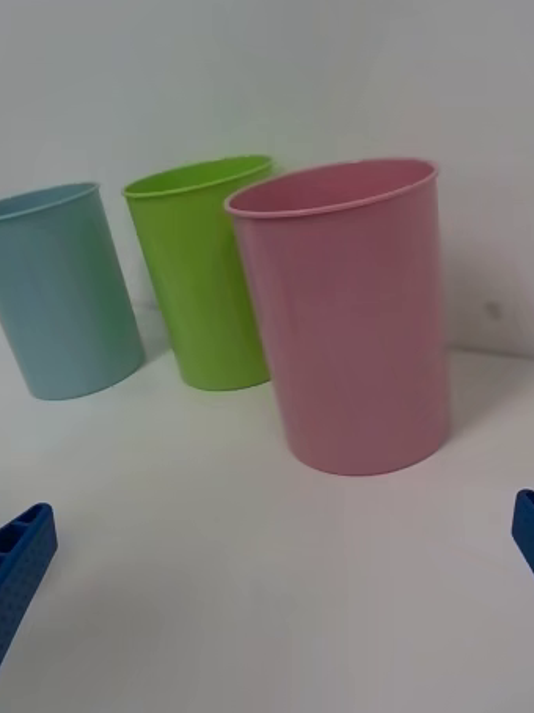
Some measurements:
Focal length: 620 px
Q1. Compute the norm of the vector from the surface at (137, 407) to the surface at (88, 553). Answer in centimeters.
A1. 22.4 centimeters.

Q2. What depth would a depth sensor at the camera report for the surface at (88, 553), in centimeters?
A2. 48.2 centimeters.

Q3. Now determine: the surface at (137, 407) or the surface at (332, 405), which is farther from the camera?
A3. The surface at (137, 407).

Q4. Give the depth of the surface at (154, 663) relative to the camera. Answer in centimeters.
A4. 37.9 centimeters.

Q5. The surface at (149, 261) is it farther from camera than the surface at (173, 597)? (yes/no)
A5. Yes.

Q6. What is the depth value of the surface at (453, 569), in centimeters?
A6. 39.8 centimeters.

